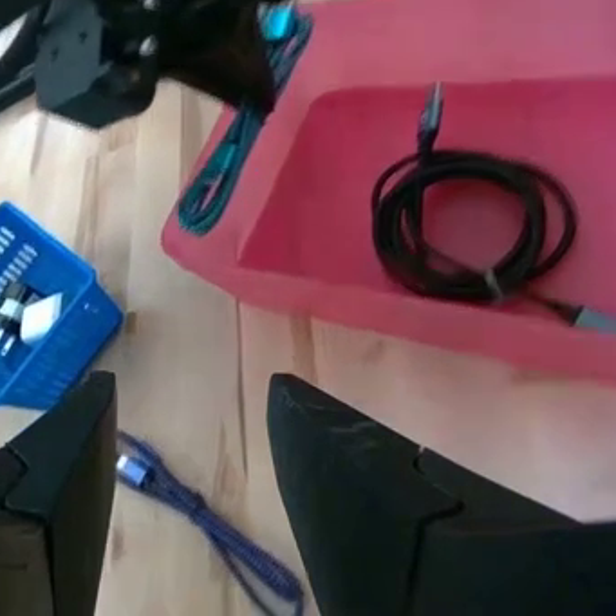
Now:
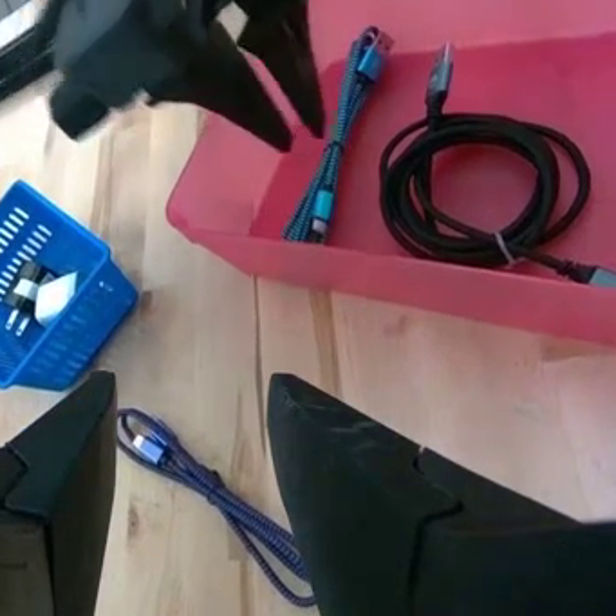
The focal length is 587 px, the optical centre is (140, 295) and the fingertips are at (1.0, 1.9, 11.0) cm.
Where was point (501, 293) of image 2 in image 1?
[485, 328]
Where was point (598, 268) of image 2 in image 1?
[585, 307]
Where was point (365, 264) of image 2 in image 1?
[351, 296]
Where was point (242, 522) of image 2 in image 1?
[225, 543]
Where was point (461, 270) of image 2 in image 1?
[446, 305]
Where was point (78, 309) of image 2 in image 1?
[63, 330]
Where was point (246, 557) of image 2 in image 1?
[228, 578]
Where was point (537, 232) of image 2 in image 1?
[526, 268]
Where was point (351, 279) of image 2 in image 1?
[335, 309]
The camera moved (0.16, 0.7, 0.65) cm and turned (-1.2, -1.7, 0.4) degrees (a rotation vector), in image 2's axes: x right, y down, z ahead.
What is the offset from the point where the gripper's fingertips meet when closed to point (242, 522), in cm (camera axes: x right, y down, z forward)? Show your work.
Match in image 1: (225, 543)
Lens distortion: small
Without the rotation = (225, 543) rotated by (1.2, 1.7, -0.4) degrees = (244, 529)
Parallax in y = 529 − 522 = 7 px, too small to triangulate
Estimated depth ≈ 29.1 cm
Right of the camera = (x − centre x) × depth / focal length = (242 − 140) × 29.1 / 587 = 5.1 cm
Down from the camera = (y − centre y) × depth / focal length = (522 − 295) × 29.1 / 587 = 11.3 cm
Offset = (right, down, depth) − fingertips = (5.1, 11.3, 29.1) − (1.0, 1.9, 11.0) = (4.1, 9.4, 18.1) cm
Between the fingers? no
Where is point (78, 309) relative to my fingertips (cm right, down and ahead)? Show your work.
Match in image 1: (63, 330)
Lens distortion: small
Without the rotation = (63, 330) rotated by (1.2, 1.7, -0.4) degrees = (81, 318)
Parallax in y = 318 − 309 = 9 px, too small to triangulate
Estimated depth ≈ 37.3 cm
Right of the camera = (x − centre x) × depth / focal length = (78 − 140) × 37.3 / 587 = -3.9 cm
Down from the camera = (y − centre y) × depth / focal length = (309 − 295) × 37.3 / 587 = 0.9 cm
Offset = (right, down, depth) − fingertips = (-3.9, 0.9, 37.3) − (1.0, 1.9, 11.0) = (-4.9, -1.0, 26.3) cm
Between the fingers? no
